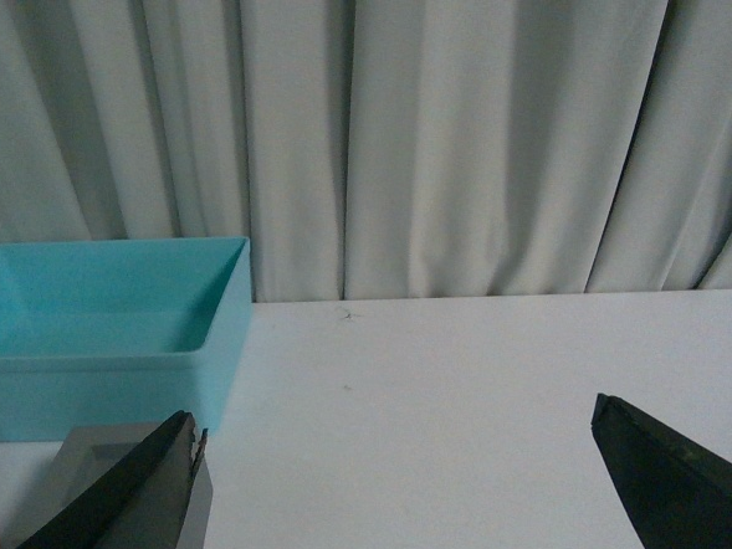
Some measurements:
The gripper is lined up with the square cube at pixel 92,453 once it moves 179 mm left and 196 mm down.
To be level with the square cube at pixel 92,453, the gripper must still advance 171 mm.
